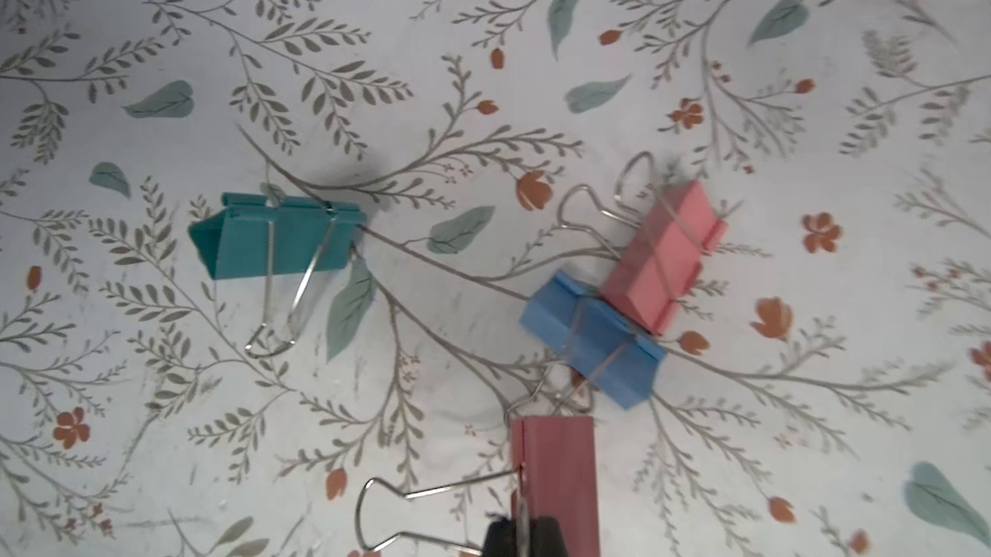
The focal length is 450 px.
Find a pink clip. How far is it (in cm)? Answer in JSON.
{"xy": [654, 277], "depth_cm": 16.6}
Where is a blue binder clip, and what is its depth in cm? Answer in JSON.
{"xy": [605, 346], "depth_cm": 16.6}
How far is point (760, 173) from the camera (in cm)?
18.8
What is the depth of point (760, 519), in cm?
16.0
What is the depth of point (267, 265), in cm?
15.3
